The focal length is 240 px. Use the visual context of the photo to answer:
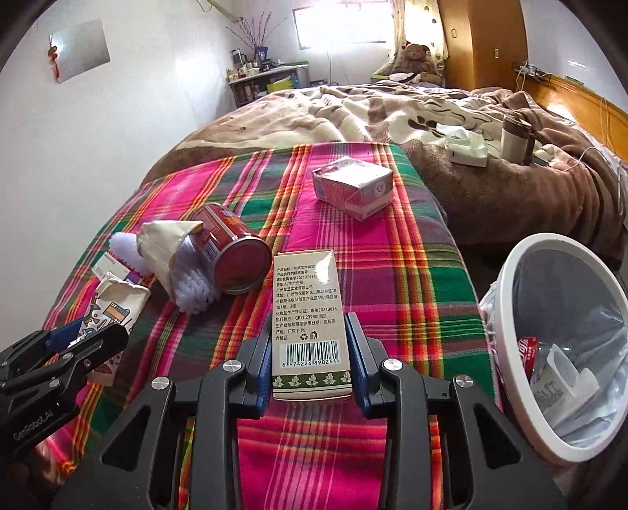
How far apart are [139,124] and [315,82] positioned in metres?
1.799

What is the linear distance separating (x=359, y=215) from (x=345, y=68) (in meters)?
2.561

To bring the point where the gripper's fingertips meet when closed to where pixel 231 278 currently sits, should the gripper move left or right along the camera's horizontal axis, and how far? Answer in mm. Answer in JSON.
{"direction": "left", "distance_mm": 58}

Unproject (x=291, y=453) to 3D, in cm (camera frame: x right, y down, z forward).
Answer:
(-0.9, 10.7, 10.2)

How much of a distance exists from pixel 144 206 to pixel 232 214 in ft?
0.928

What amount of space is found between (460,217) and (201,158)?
638mm

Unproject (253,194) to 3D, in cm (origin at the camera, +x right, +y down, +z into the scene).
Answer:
(-7.1, -8.5, 30.1)

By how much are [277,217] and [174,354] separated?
0.169 metres

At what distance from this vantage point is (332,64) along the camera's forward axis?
1.873 metres

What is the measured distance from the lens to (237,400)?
6.5 cm

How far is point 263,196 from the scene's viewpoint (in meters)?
0.291

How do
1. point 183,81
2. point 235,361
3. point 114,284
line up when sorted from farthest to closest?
point 183,81, point 114,284, point 235,361

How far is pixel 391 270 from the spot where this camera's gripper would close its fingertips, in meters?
0.086

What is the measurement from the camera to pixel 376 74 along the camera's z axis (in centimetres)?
169.1

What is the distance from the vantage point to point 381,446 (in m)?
0.097

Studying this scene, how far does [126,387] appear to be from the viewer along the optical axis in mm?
139

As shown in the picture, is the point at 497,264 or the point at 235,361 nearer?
the point at 235,361

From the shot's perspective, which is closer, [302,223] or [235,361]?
[235,361]

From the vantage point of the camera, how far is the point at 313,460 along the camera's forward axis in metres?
0.098

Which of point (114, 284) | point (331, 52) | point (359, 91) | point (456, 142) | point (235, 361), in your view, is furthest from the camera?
point (331, 52)

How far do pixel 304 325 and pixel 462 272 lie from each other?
14.7cm

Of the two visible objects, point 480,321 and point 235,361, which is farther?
point 480,321

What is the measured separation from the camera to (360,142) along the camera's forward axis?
359 mm

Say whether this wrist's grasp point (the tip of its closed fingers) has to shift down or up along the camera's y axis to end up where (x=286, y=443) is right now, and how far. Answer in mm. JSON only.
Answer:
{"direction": "down", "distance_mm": 66}

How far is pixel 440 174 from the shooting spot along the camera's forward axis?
417 mm

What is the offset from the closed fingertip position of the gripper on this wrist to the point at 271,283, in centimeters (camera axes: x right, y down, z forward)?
(-3.1, -1.8, 6.3)

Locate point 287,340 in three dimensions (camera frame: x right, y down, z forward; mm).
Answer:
(-8, 31, 90)
